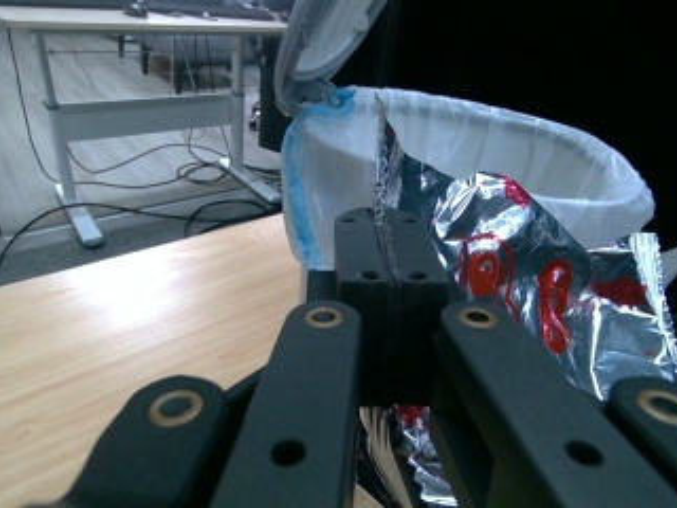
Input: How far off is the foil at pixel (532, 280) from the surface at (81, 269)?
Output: Approximately 51.1 centimetres.
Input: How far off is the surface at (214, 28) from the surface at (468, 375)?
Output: Approximately 167.1 centimetres.
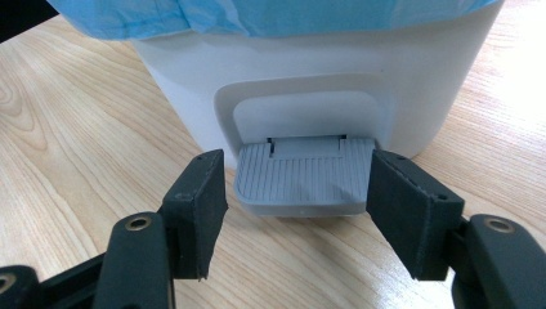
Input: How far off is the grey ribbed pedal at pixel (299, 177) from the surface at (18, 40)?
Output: Approximately 48.2 centimetres.
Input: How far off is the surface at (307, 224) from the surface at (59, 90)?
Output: Approximately 28.9 centimetres.
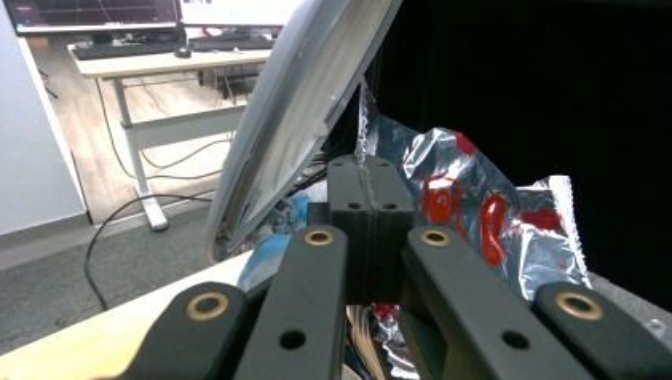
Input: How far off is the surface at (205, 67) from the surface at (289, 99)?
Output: Approximately 145.6 centimetres.
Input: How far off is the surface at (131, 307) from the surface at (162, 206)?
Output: Approximately 142.9 centimetres.
